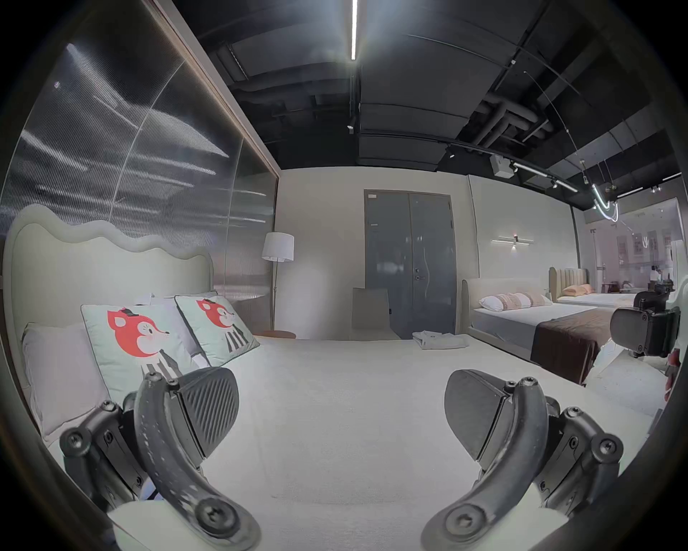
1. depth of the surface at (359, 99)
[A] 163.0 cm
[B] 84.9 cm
[A]
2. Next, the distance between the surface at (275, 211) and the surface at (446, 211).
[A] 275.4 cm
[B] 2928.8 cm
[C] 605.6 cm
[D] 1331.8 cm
[A]
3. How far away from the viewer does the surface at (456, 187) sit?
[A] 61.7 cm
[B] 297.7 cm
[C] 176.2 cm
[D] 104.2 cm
[B]
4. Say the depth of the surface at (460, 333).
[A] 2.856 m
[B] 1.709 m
[A]
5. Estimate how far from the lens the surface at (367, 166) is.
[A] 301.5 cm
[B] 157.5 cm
[A]
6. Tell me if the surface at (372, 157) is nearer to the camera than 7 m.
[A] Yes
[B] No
[A]
